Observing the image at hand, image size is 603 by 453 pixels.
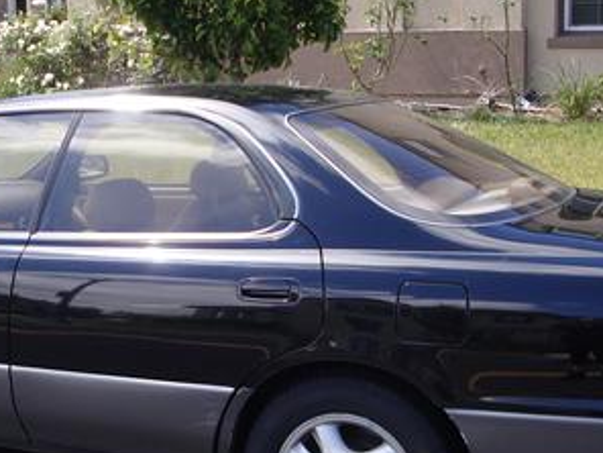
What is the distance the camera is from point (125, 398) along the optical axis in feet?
14.9

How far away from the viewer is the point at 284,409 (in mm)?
4345

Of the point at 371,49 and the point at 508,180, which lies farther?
the point at 371,49

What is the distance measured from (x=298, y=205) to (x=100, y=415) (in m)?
1.04

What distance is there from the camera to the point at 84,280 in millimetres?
4594

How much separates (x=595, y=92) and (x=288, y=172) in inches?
462

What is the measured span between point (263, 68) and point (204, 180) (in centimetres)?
425

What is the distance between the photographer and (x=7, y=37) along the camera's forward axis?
17.1 meters

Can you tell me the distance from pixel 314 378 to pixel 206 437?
0.44 meters

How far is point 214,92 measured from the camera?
508 cm

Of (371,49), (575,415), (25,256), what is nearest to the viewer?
(575,415)

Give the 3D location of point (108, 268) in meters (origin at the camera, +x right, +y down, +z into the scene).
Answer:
(-0.69, 0.15, 4.58)

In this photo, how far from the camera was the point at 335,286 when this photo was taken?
4.25 metres

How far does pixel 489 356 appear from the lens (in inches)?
161

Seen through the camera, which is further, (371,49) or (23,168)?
(371,49)

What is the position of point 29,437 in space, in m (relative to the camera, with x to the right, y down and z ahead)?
(-1.02, 0.79, 4.77)

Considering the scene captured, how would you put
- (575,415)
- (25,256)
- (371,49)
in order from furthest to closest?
(371,49) > (25,256) > (575,415)

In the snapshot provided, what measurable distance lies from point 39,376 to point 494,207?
5.69ft

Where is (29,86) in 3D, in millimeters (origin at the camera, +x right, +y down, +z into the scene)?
(-3431, -1769, 16165)

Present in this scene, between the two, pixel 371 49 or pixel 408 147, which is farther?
pixel 371 49

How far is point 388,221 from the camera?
4338mm

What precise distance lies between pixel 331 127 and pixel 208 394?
44.1 inches

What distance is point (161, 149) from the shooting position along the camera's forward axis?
4.86 meters
